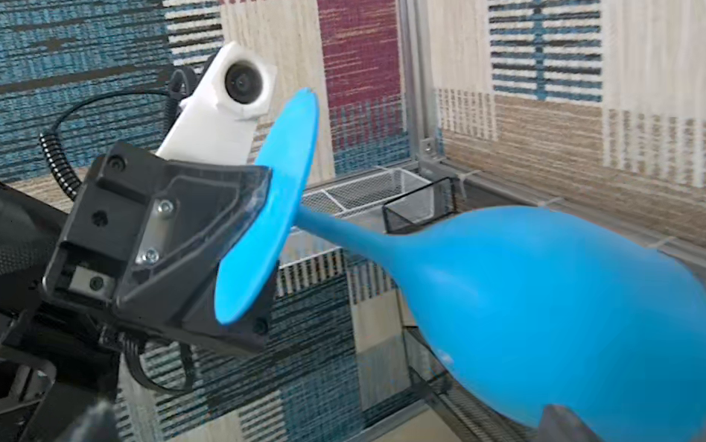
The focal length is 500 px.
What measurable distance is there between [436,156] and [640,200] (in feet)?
1.063

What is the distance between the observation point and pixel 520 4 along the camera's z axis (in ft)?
1.891

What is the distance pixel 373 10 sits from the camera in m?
0.722

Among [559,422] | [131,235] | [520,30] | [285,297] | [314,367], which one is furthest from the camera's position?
[314,367]

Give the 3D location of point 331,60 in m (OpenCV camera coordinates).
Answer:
(-0.032, -0.222, 0.713)

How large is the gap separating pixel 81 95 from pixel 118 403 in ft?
1.289

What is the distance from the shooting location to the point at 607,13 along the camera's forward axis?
1.617ft

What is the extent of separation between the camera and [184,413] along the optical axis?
76.1 cm

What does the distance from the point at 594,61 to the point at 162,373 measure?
659 millimetres

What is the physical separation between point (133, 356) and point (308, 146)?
18.4 cm

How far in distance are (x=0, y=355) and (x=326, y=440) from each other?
706mm

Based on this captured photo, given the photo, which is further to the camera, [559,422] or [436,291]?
[436,291]

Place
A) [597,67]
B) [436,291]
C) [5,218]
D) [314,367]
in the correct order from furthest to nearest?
[314,367] > [597,67] > [5,218] > [436,291]

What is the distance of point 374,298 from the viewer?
87.4 cm

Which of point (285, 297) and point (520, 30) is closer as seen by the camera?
point (520, 30)

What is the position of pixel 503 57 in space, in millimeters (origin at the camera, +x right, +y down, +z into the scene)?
(188, -195, 627)

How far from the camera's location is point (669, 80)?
0.469 meters

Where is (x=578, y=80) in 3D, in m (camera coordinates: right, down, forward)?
(0.244, -0.145, 0.548)

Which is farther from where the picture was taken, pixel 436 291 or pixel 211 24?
pixel 211 24

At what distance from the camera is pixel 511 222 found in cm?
18.6

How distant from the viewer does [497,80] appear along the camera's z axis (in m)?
0.651

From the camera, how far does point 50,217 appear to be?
0.894 ft

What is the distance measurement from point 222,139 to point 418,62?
559 mm
